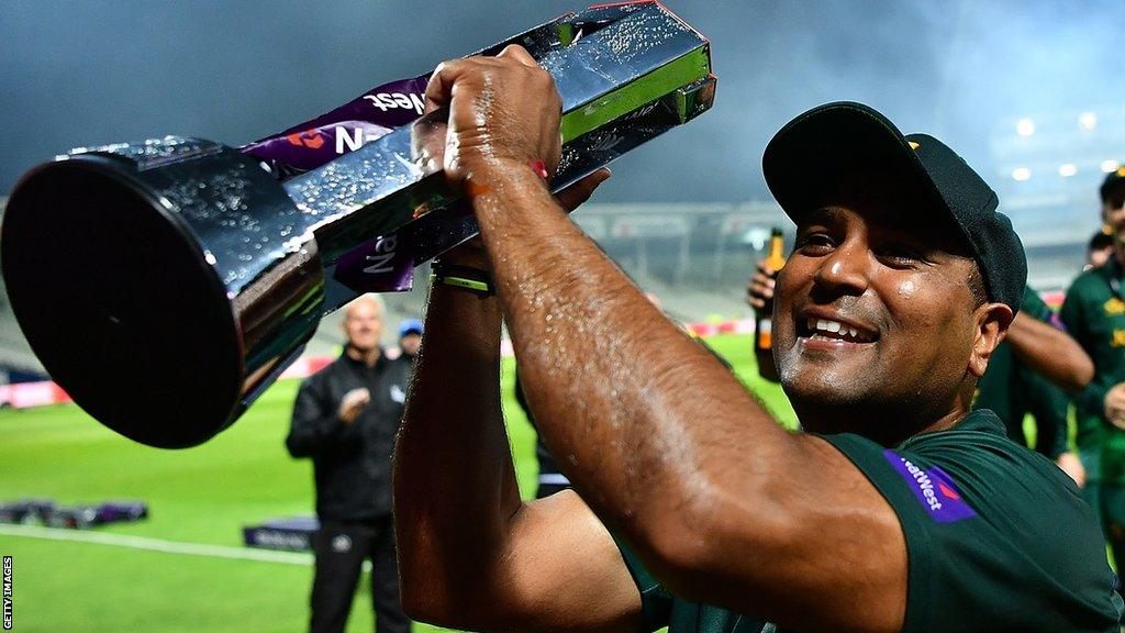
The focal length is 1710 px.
> Distance, the man's green baseball cap seen at 912,169 to the surface at 493,426 (m)? Tell me briefly.
Around 0.45 m.
> From this vantage point, how far off is the purple logo on shirt seen at 932,489 (m)? Answer in a sentence.
That's 1.26 m.
> Of the surface at 940,390 and the surface at 26,219, which lies nearer to the camera? Answer in a sentence.
The surface at 26,219 is closer to the camera.
> how much further is the surface at 493,426 than the surface at 158,312 from the cam
Use m. Tell me briefly.
By about 0.43 m.
